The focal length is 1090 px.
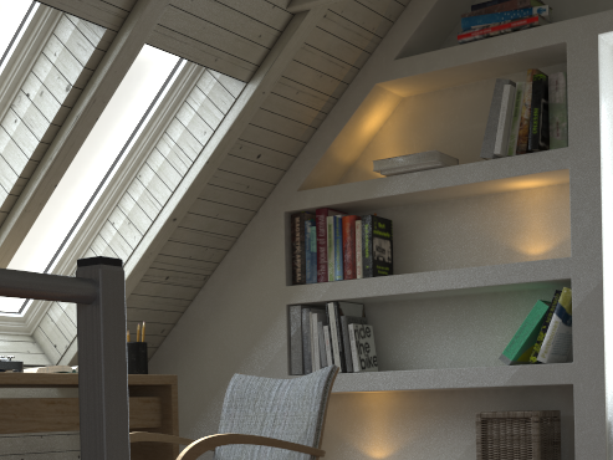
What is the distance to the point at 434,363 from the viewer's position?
383cm

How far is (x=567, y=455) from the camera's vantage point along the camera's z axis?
11.6 feet

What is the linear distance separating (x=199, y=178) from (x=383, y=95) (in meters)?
0.74

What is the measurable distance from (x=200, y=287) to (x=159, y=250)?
1.45 feet

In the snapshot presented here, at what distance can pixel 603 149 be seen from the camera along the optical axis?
3.44 meters

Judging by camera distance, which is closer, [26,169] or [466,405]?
[26,169]

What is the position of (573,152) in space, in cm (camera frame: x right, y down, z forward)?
(80, -22, 346)

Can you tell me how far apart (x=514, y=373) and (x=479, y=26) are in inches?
43.5

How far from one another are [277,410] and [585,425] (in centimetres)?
103

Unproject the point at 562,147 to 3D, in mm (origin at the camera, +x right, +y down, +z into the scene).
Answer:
(780, -243, 3502)

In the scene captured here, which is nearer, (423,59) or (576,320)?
(576,320)

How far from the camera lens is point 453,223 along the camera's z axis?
3860 millimetres

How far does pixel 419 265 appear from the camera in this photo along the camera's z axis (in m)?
3.91

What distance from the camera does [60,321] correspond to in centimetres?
387

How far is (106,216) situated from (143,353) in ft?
1.72

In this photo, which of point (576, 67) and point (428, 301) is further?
point (428, 301)

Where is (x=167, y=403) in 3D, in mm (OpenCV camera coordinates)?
(-460, 568, 3572)

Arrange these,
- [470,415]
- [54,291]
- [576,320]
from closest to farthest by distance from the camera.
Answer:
[54,291]
[576,320]
[470,415]

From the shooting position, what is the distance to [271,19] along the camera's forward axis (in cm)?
342

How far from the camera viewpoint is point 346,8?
3.62 meters

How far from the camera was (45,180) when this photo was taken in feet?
10.4

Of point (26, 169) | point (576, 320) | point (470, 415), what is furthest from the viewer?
point (470, 415)

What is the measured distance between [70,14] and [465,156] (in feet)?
5.02
